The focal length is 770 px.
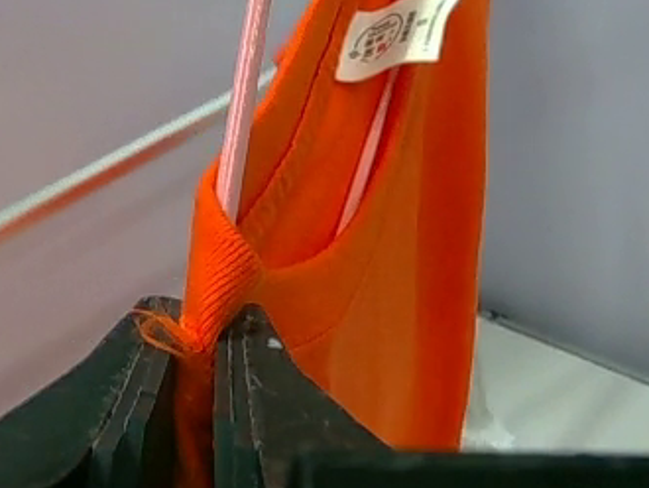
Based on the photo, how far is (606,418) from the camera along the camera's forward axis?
37.07 inches

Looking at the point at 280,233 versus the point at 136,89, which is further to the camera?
the point at 136,89

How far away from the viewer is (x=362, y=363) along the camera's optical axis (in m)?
0.204

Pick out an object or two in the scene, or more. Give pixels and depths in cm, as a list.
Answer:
- ribbed collar [219, 272]: 12.9 cm

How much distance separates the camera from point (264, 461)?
72mm

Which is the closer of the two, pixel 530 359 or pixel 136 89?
pixel 136 89

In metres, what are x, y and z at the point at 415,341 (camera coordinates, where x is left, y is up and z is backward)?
(-0.027, -0.029, -0.239)

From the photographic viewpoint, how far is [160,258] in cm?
76.9

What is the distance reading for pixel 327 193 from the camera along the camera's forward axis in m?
0.187

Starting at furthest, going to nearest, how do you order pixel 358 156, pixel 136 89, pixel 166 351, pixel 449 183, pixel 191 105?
pixel 191 105, pixel 136 89, pixel 449 183, pixel 358 156, pixel 166 351

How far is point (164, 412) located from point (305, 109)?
0.309 feet

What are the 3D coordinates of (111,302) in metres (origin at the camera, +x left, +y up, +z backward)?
(0.210, -0.057, -0.740)

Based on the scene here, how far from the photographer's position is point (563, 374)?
101.2cm

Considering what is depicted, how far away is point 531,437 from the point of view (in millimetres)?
930

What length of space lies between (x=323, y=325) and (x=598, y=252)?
0.892 m

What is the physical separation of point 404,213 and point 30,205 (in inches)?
11.89

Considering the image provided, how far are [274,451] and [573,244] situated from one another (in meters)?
1.002

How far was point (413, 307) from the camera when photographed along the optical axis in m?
0.234
